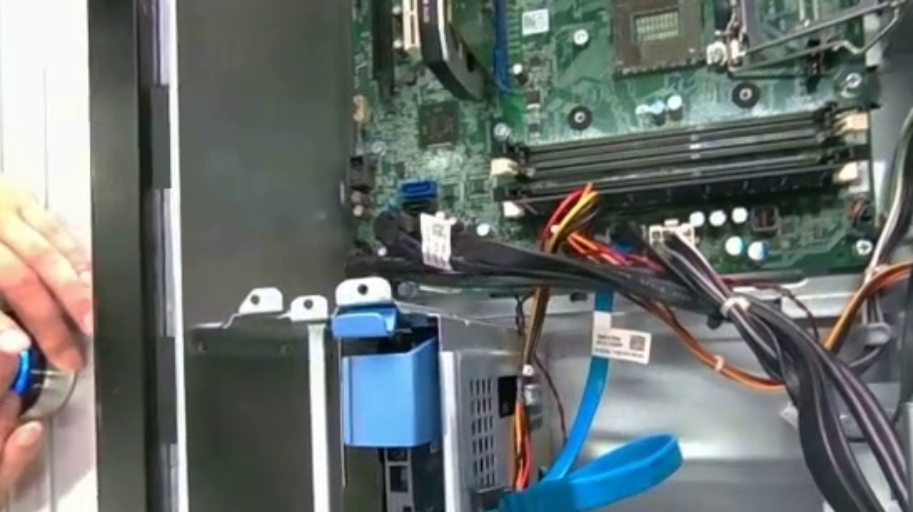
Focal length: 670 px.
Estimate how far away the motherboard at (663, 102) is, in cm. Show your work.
Physical size: about 24.2 cm
Opposite edges: (354, 98), (869, 105)
Size in pixels = sqrt((869 - 354)^2 + (105 - 98)^2) = 515 px
Depth = focal length * physical size / size in pixels = 670 * 24.2 / 515 = 31.5 cm
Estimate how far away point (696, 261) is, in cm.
24.4
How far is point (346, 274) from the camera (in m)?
0.326
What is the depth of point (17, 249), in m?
0.388
